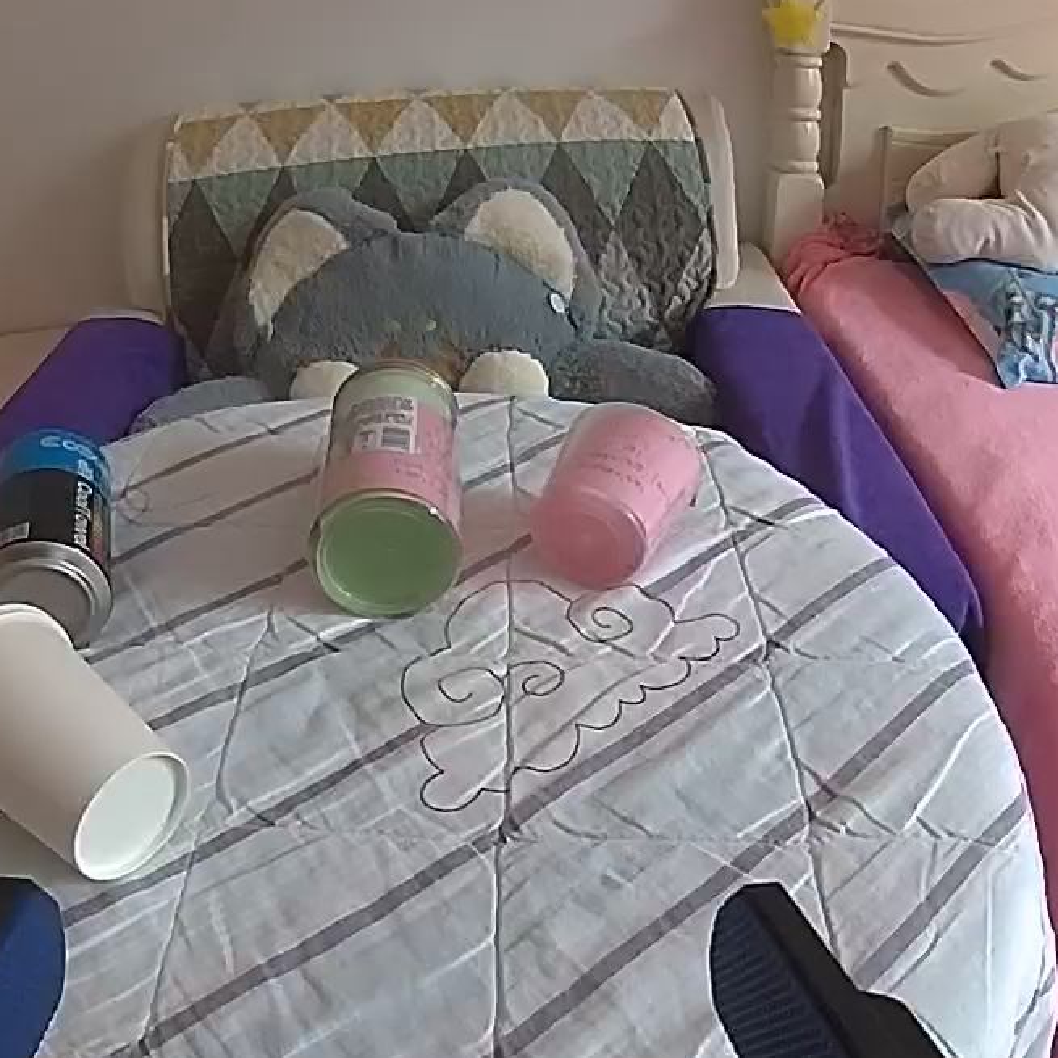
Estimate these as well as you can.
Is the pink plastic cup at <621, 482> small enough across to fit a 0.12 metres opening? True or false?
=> True
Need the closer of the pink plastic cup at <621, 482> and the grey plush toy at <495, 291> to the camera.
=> The pink plastic cup
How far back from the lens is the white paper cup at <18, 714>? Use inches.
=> Approximately 13 inches
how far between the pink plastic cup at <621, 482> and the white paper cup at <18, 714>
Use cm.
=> Approximately 26 centimetres
